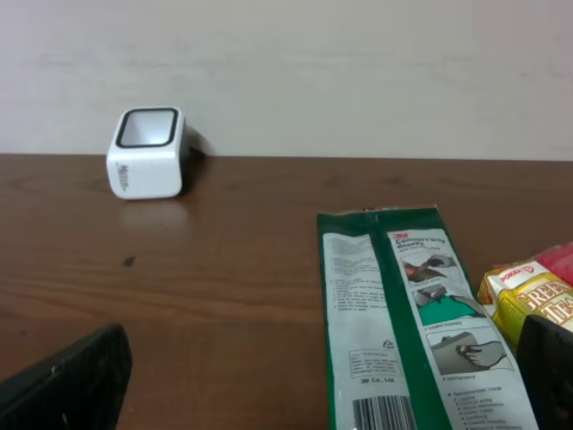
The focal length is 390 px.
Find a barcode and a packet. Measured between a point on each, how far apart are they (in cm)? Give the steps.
Barcode: at (382, 412), depth ≈ 23.9 cm
Packet: at (424, 375), depth ≈ 26.1 cm
Gap across the image ≈ 3.5 cm
Depth gap = 26.1 - 23.9 = 2.2 cm
Distance = √(gap across the image² + depth gap²) = √(3.5² + 2.2²) = 4.1 cm
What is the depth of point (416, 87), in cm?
56.3
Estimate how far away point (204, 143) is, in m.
0.61
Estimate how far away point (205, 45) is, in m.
0.54
